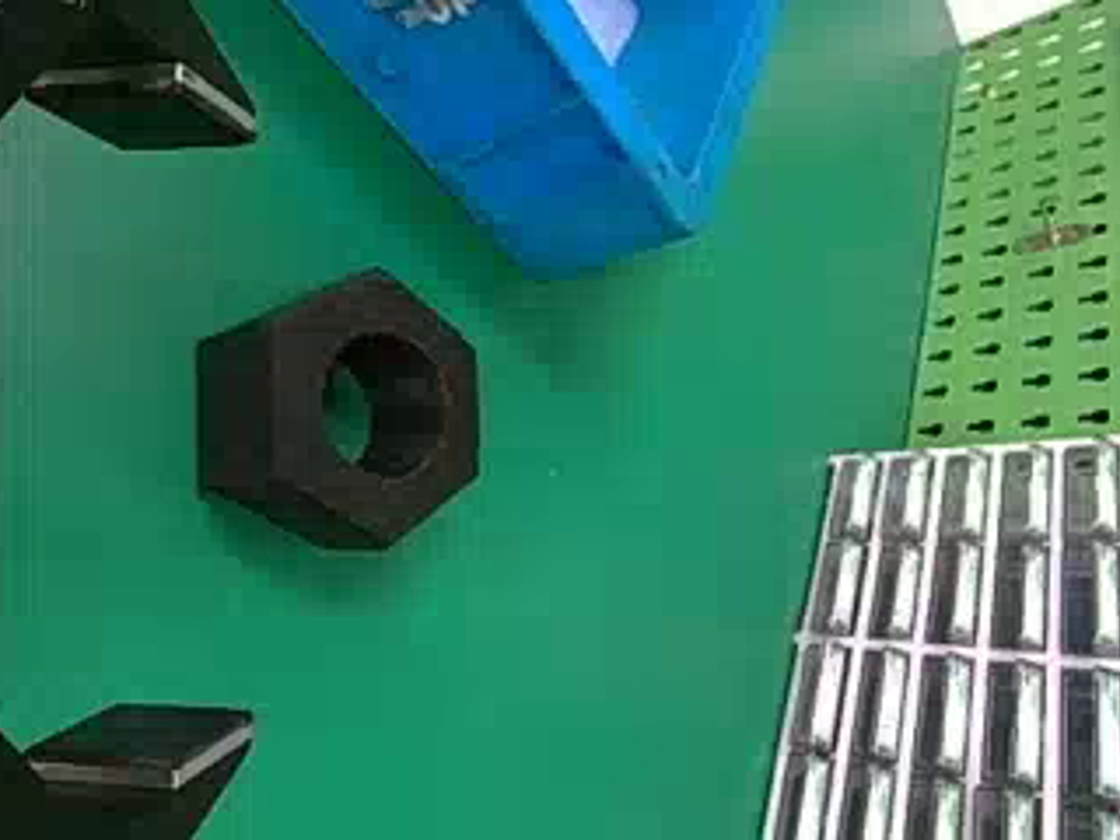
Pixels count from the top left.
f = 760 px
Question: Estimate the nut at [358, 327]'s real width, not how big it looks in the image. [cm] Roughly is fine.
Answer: approximately 9 cm

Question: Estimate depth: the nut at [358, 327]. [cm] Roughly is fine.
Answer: approximately 25 cm

